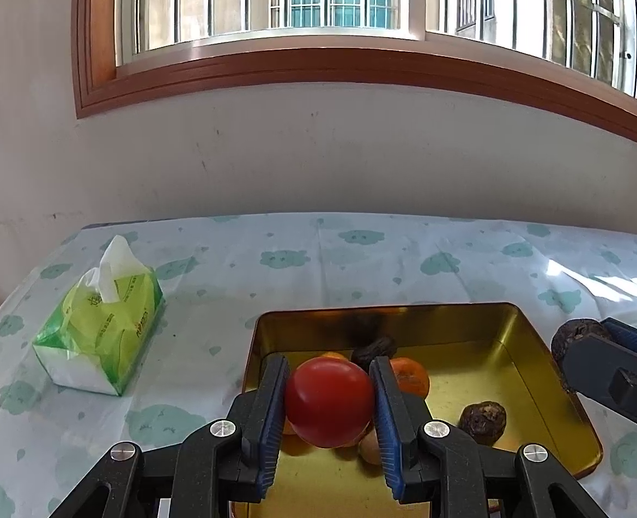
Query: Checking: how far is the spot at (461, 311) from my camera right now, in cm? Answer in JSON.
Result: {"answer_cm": 27.5}
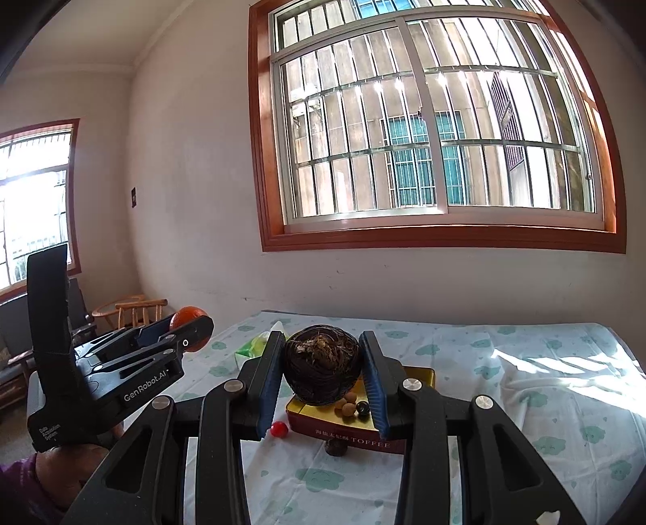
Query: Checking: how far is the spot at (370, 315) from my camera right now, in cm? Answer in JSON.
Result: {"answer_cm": 93.0}
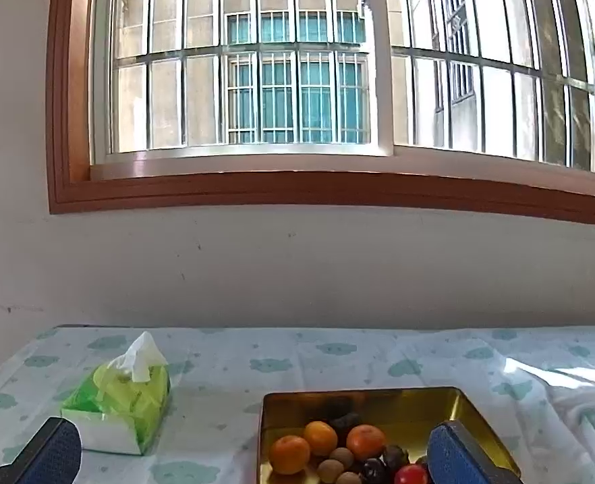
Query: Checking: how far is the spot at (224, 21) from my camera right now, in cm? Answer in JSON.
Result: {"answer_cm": 99.0}
